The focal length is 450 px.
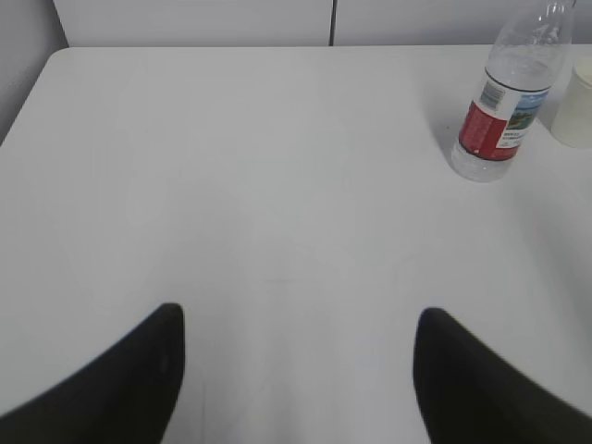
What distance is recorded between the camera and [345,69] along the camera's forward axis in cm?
66.0

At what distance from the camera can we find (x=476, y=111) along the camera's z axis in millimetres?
451

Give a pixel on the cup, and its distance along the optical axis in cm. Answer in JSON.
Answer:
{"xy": [577, 105], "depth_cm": 51.8}

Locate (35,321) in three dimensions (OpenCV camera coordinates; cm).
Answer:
(-21.3, 9.4, 37.6)

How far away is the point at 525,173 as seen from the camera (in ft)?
1.70

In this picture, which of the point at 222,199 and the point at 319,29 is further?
the point at 319,29

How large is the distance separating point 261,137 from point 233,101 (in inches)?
3.30

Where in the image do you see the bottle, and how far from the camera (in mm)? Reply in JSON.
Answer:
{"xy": [504, 102], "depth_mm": 424}

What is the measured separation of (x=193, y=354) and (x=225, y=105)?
13.34 inches

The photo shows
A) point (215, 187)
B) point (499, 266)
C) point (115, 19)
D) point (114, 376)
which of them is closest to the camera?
point (114, 376)

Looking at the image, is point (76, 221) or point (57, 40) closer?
point (76, 221)

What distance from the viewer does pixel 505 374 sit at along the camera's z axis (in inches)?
3.43

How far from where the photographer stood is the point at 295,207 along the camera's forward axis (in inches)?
18.57

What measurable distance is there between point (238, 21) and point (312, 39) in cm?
11.6

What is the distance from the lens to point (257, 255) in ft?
1.40

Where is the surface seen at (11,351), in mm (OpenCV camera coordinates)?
(-222, 113, 358)

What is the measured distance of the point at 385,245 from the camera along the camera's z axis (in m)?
0.44

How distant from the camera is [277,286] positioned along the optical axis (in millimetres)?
405

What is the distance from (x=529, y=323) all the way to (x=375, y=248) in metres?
0.14
